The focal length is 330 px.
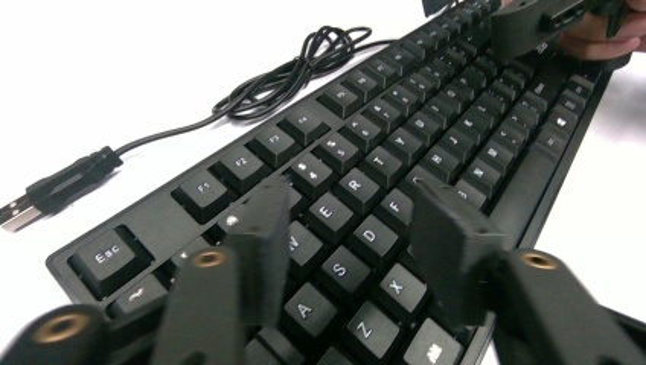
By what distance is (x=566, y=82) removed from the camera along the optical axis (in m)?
0.23

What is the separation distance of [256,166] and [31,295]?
0.294 feet

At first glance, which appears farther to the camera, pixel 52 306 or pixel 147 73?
pixel 147 73

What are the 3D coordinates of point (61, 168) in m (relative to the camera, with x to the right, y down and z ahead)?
(-0.115, -0.006, 0.145)

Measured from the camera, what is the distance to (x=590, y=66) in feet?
0.80

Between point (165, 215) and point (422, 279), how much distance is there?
0.321 feet

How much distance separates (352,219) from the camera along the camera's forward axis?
130mm

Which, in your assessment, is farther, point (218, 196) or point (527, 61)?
point (527, 61)

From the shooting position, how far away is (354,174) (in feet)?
0.47

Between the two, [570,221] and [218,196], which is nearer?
[218,196]

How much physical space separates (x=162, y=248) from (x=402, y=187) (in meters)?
0.10

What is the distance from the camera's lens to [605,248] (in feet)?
0.53

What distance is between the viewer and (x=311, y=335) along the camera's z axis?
10.2cm

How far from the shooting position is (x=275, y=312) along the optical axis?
7.8 cm

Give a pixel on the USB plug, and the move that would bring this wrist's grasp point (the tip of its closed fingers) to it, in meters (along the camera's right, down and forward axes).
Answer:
[20,207], offset (-0.126, 0.003, 0.013)

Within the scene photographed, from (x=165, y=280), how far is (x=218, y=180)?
4.2 centimetres

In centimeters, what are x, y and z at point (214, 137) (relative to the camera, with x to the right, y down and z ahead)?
(-5.5, -2.3, 16.9)

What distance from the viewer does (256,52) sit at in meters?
0.22
